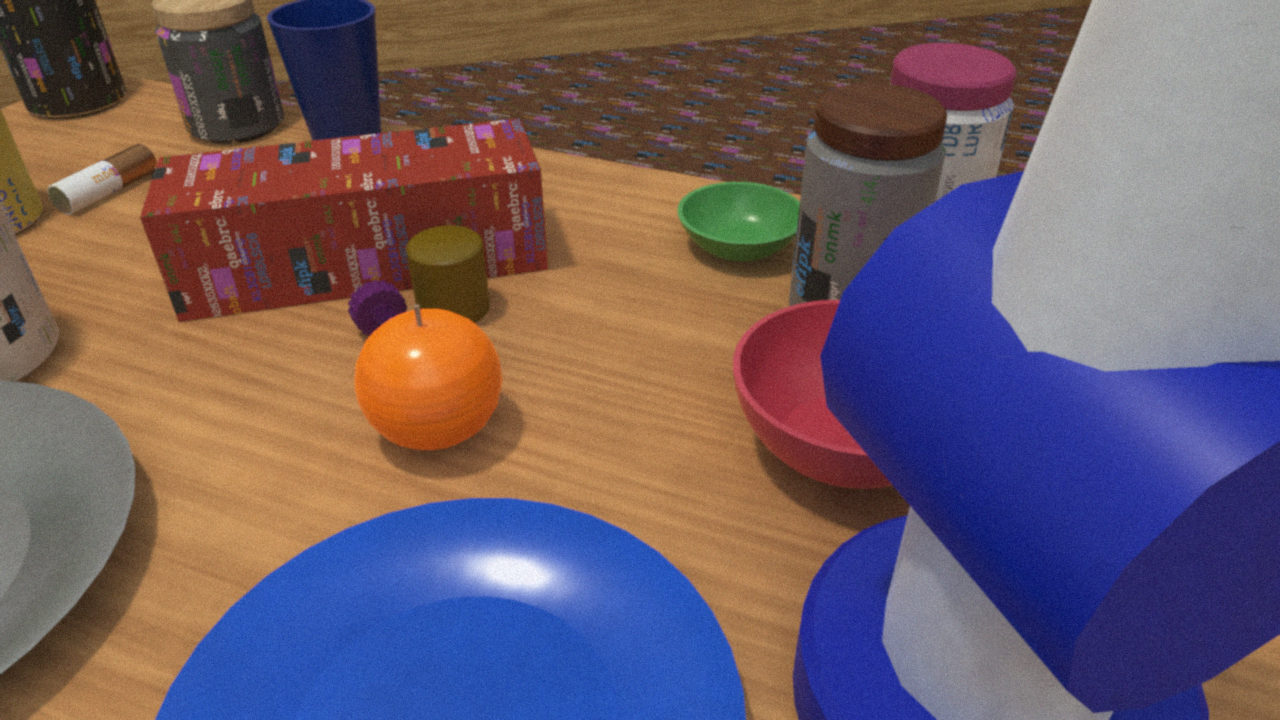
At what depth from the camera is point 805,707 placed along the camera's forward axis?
0.310 metres

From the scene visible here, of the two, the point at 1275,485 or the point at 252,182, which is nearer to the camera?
the point at 1275,485

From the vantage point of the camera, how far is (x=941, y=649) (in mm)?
274

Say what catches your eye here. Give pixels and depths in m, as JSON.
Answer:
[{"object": "bolt", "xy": [375, 305], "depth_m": 0.493}, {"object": "cup", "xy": [331, 64], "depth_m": 0.645}]

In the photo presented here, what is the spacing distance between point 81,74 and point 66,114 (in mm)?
34

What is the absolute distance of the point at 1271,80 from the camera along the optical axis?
0.166 meters

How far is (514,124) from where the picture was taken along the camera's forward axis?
56.5cm

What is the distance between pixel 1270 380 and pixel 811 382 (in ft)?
0.896

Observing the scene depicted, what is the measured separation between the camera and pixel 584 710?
12.78 inches

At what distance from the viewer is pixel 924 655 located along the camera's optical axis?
28.2 cm

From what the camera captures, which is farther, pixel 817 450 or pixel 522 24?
pixel 522 24

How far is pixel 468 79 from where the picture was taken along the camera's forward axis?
10.899 ft

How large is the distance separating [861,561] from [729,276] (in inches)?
9.81

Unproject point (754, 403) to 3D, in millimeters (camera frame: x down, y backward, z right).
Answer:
(18, -392, 48)

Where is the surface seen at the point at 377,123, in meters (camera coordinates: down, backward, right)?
(-0.176, -0.699, -0.196)

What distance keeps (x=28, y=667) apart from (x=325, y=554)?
110 millimetres

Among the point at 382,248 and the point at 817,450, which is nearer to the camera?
the point at 817,450

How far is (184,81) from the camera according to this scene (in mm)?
666
